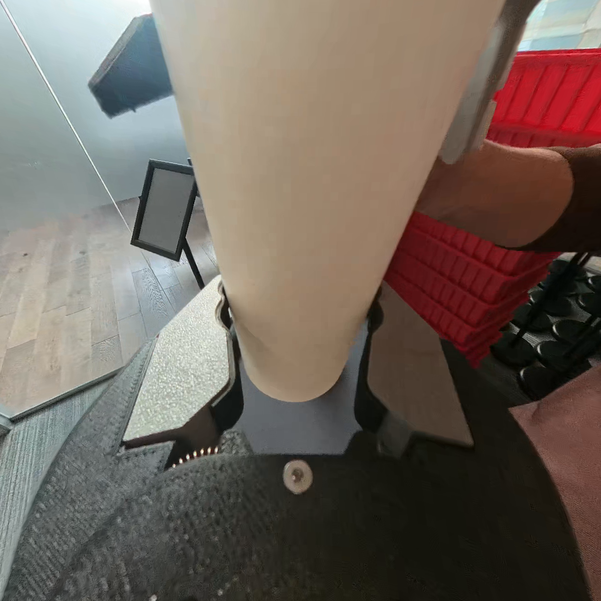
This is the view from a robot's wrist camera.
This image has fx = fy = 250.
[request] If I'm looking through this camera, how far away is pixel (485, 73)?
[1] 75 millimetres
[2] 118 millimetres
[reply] [1]
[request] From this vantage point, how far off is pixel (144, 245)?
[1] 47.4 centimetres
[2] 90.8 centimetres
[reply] [2]
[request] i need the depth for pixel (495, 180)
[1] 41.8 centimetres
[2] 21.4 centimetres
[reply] [2]
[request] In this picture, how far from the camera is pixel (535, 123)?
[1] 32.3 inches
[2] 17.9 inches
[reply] [2]
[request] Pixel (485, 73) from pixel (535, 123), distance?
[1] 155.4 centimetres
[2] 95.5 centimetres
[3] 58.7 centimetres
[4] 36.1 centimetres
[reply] [3]
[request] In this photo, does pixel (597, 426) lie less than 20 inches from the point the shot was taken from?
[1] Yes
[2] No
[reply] [1]
